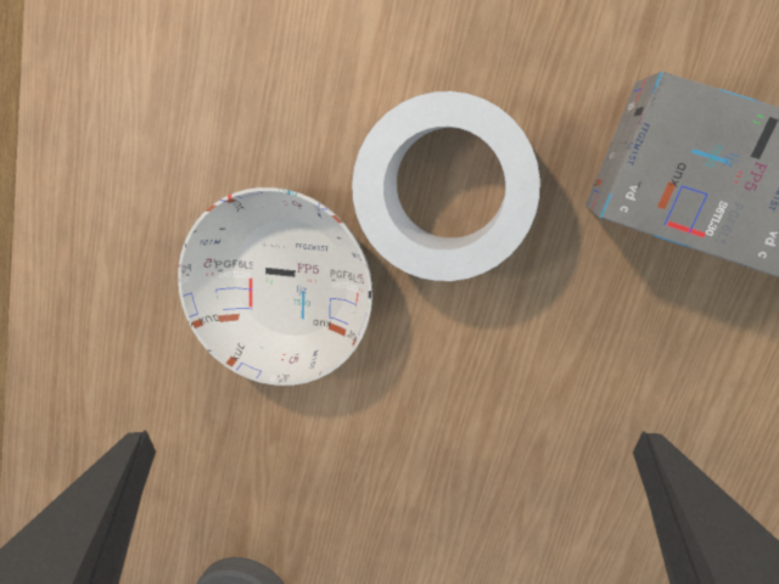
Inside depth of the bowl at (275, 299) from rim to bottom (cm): 3.5 centimetres
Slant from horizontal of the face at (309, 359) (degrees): 53°
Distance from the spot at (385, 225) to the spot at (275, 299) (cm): 12.1 centimetres
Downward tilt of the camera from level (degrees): 72°
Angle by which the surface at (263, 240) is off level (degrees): 0°
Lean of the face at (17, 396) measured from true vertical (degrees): 90°
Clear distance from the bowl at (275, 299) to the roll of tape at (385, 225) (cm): 1.0 centimetres
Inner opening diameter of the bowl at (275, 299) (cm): 13.7 centimetres
